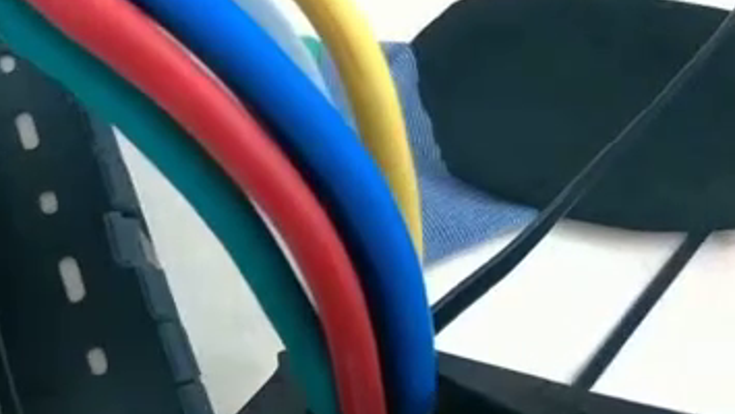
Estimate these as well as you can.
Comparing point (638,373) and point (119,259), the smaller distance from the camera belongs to point (119,259).
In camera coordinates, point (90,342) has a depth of 0.169 m.
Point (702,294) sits 0.222 m from the camera.
